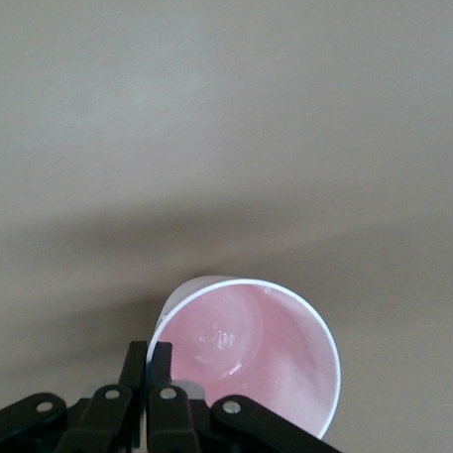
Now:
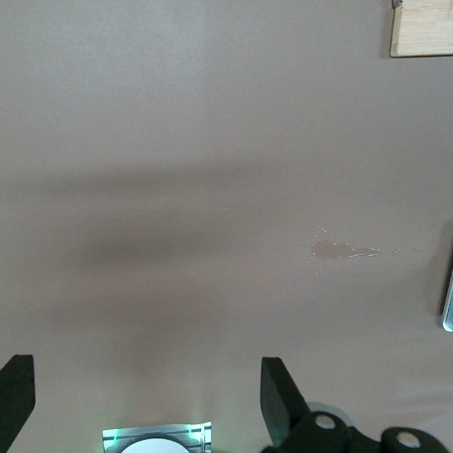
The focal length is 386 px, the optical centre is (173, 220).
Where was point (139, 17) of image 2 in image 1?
[55, 6]
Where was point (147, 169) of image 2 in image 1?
[116, 304]
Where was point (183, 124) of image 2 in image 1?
[178, 206]
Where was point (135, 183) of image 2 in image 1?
[96, 336]
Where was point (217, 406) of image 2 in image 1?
out of view
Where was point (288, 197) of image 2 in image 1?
[410, 319]
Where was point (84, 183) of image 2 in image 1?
out of view
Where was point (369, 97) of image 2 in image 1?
out of view
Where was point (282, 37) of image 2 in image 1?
[354, 5]
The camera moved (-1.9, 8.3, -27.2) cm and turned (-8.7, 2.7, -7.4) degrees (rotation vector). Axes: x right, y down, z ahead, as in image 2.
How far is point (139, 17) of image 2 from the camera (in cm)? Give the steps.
In image 1: (55, 6)
Lens distortion: small
Without the rotation = (55, 6) rotated by (8.7, -2.7, 7.4) degrees = (57, -100)
Parallax in y = -100 - 17 = -117 px
Pixels from centre = -100 - 220 = -320 px
Depth = (focal length * move down - pixels from centre * move ahead) / parallax = (386 * 8.3 - (-320) * (-27.2)) / (-117) = (3203.8 - 8704) / (-117) = -5500.2 / (-117) = 47.0 cm
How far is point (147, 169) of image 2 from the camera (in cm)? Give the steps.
In image 1: (116, 304)
Lens distortion: small
Without the rotation = (116, 304) rotated by (8.7, -2.7, 7.4) degrees = (92, 236)
Parallax in y = 236 - 169 = 67 px
Pixels from centre = 236 - 220 = 16 px
Depth = (focal length * move down - pixels from centre * move ahead) / parallax = (386 * 8.3 - 16 * (-27.2)) / 67 = (3203.8 - (-435.2)) / 67 = 3639 / 67 = 54.3 cm
